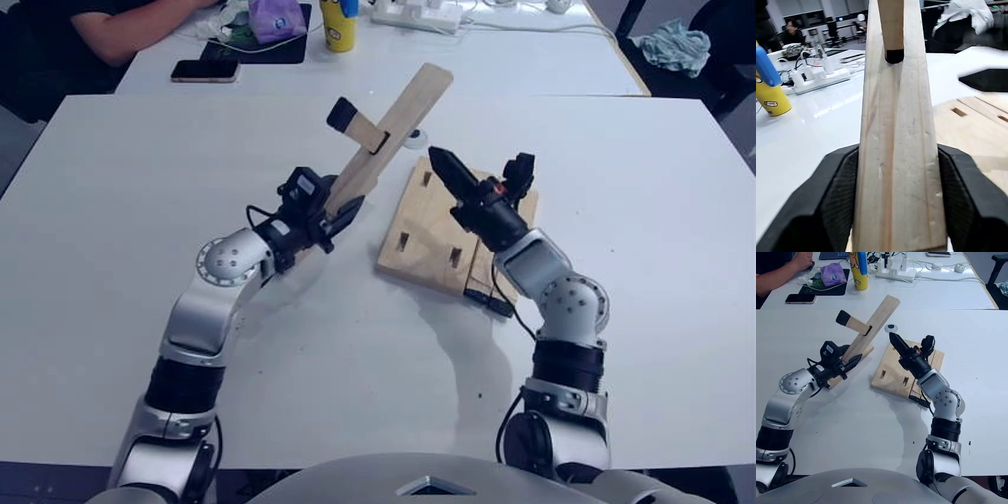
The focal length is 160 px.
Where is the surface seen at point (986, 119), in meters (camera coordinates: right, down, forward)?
(0.171, -0.012, 0.247)

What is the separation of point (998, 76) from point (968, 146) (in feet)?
0.326

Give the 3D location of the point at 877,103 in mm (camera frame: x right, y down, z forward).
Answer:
(-2, -13, 95)

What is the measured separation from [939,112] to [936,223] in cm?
24.9

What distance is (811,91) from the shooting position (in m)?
0.667

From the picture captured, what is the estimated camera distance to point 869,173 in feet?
0.256

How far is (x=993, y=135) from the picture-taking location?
0.213 meters

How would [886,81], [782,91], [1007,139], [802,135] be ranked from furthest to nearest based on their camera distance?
[782,91] → [802,135] → [1007,139] → [886,81]

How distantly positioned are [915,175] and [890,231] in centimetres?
2.6

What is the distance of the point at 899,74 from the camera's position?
0.102 metres

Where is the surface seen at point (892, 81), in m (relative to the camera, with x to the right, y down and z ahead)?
(0.007, -0.027, 0.100)

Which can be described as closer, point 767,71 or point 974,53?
point 767,71

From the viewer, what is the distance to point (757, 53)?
17.02 inches

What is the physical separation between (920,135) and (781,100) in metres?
0.559

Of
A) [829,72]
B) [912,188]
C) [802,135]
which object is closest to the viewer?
[912,188]

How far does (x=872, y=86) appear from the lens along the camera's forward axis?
0.100 meters

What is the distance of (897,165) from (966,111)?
248 millimetres

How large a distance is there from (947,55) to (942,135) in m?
0.567

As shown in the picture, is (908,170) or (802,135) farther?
(802,135)

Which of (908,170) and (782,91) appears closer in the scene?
(908,170)

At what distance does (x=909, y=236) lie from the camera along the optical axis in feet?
0.212

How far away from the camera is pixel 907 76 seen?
3.97 inches

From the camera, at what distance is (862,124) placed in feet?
0.300
